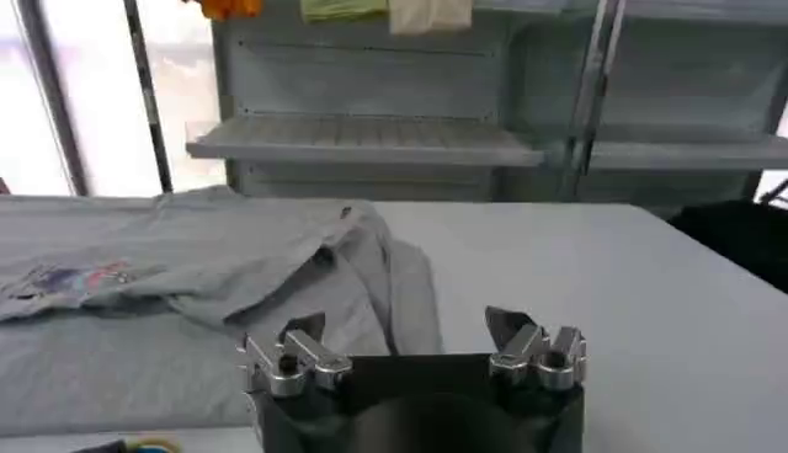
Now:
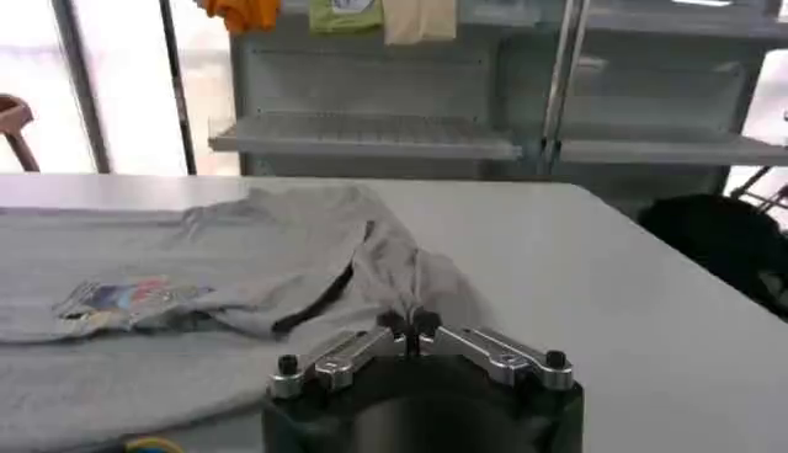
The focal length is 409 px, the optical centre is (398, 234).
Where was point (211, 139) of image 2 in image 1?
[188, 145]
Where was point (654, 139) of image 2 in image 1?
[686, 141]
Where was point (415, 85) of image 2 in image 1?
[420, 82]
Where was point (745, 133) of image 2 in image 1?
[780, 133]
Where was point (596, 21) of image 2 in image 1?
[635, 7]
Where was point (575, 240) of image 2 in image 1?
[671, 297]
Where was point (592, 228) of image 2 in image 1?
[684, 274]
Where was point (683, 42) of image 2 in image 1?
[717, 33]
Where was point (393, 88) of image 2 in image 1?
[396, 84]
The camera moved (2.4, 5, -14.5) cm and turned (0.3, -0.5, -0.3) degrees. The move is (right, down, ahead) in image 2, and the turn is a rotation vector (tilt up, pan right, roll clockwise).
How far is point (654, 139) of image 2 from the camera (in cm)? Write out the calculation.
Match in image 1: (686, 141)
Lens distortion: small
Corrected for the turn = (686, 141) rotated by (-0.3, 0.5, 0.3) degrees = (692, 144)
Shift in x = 692 - 654 = 38 px
Pixels from centre = 692 - 398 = 294 px
Depth = (focal length * move right - pixels from centre * move ahead) / shift = (409 * 2.4 - 294 * (-14.5)) / 38 = (981.6 - (-4263)) / 38 = 5244.6 / 38 = 138.0 cm
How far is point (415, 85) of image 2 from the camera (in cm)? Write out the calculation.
Match in image 1: (420, 82)
Lens distortion: small
Corrected for the turn = (420, 82) rotated by (-0.3, 0.5, 0.3) degrees = (424, 84)
Shift in x = 424 - 415 = 9 px, too small to triangulate
Depth by eye: about 147.5 cm
